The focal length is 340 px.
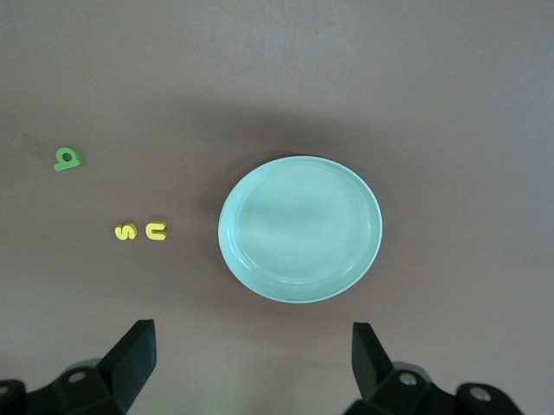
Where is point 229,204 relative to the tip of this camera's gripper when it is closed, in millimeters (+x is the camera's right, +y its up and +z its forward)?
(-47, 65, 229)

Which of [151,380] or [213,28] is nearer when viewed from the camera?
[213,28]

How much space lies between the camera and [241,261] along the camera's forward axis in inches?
17.12

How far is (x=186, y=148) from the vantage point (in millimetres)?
393

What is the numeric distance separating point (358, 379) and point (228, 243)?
0.977 feet

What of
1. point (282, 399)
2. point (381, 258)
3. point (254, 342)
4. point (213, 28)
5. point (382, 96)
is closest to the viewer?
point (213, 28)

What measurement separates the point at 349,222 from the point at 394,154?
0.325ft

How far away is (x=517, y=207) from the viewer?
1.372ft

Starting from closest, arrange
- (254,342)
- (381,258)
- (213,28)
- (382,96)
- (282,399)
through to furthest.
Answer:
(213,28) → (382,96) → (381,258) → (254,342) → (282,399)

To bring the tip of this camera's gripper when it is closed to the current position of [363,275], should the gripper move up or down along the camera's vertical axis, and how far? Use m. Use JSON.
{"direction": "down", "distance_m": 0.031}

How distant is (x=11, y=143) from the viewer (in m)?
0.392

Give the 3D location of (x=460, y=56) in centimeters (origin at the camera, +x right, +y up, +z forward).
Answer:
(19.4, 16.3, 35.4)

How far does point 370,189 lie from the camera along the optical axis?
384mm

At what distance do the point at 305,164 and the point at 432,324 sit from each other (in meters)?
0.310

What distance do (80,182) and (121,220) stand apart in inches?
2.58

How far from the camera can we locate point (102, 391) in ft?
0.337

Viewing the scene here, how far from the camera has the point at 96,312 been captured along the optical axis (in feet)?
1.587

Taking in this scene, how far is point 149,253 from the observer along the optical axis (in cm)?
44.7

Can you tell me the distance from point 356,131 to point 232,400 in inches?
18.42

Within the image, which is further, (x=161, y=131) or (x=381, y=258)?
(x=381, y=258)

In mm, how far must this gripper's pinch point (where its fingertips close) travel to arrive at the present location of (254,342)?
367

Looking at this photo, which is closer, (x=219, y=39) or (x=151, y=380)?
(x=219, y=39)

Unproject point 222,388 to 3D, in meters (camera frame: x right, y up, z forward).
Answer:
(-0.091, -0.291, 0.538)

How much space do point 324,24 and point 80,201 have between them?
1.170 feet

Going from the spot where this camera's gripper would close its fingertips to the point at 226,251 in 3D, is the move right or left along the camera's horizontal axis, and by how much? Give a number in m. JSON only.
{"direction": "left", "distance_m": 0.055}

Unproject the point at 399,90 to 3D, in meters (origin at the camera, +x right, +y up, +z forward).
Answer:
(0.133, 0.131, 0.368)

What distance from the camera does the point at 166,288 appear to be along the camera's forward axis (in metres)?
0.467
